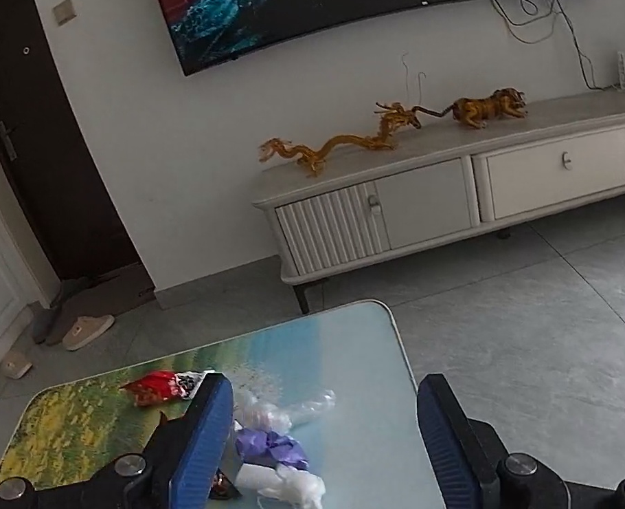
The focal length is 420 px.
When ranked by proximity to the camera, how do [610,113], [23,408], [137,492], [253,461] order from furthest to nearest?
[23,408] → [610,113] → [253,461] → [137,492]

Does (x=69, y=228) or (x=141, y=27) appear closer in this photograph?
(x=141, y=27)

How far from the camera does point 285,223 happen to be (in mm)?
1216

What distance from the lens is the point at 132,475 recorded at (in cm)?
7.0

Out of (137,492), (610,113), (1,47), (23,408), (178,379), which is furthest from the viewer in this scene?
(1,47)

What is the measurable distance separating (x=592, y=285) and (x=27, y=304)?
277.7 cm

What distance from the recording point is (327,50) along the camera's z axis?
1.238 m

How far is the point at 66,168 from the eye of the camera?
2.030m

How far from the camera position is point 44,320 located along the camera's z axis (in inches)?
76.32

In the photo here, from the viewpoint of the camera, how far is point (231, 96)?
4.288 ft

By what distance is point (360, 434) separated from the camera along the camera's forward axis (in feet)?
1.141

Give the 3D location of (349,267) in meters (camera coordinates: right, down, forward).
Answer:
(0.114, 0.039, 1.287)

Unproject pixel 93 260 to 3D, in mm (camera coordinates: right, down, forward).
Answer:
(-1308, 22, 2284)

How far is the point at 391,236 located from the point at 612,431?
81.5cm

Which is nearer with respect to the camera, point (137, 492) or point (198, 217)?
point (137, 492)

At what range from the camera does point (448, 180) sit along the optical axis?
3.824ft

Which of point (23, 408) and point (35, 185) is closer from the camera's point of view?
point (23, 408)

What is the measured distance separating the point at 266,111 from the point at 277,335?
1003mm

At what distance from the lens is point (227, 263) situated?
1.616 m

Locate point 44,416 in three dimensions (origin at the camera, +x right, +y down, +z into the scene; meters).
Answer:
(-0.402, 0.234, 0.505)

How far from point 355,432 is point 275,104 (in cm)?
117.5

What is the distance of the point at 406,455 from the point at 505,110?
1.220 meters

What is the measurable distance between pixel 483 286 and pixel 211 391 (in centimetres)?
122.5
